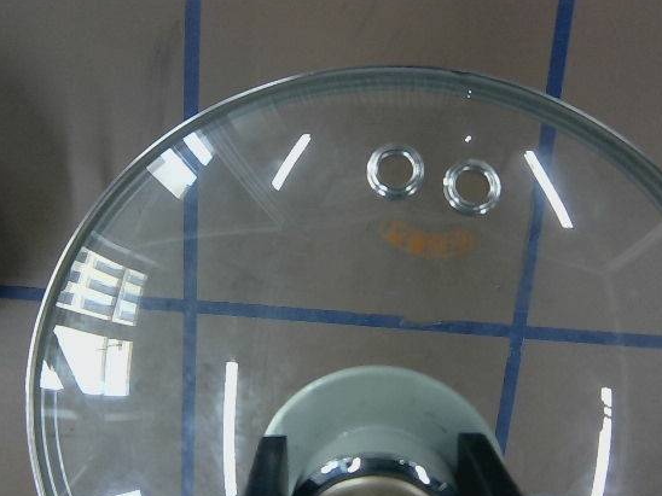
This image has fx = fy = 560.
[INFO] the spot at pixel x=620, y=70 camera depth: 14.1 inches
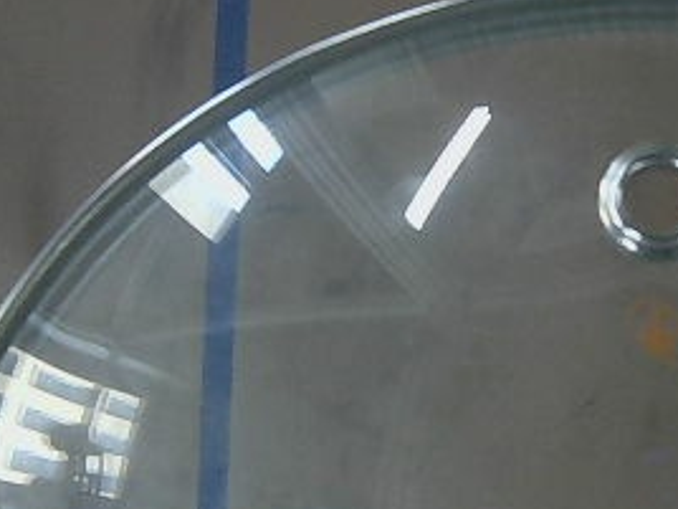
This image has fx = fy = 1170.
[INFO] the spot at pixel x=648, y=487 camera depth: 13.7 inches
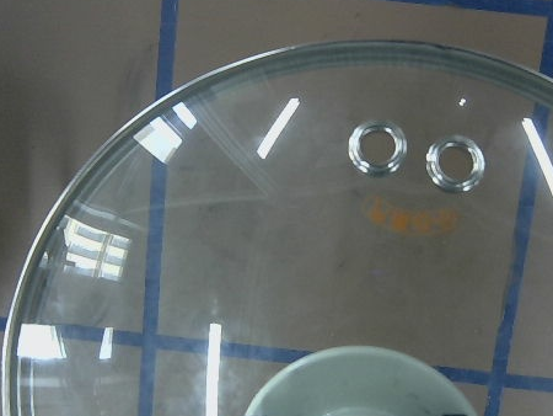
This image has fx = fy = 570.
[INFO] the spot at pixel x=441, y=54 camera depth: 8.8 inches
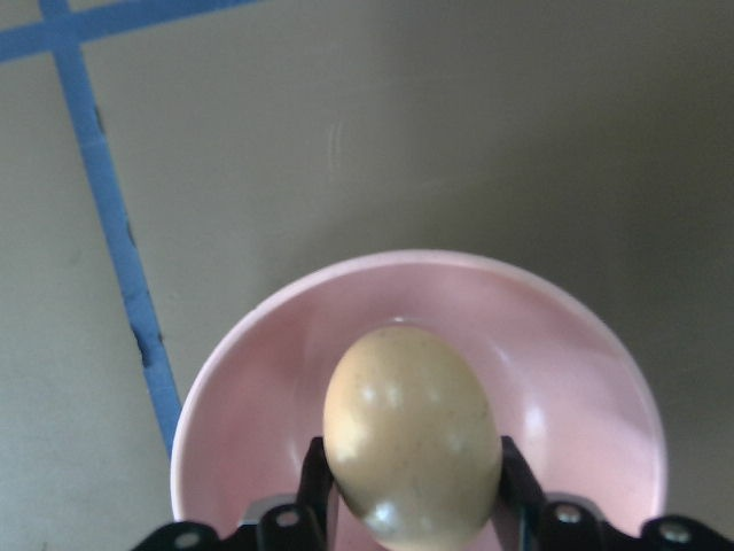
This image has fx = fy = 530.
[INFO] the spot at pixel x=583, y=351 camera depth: 6.0 inches
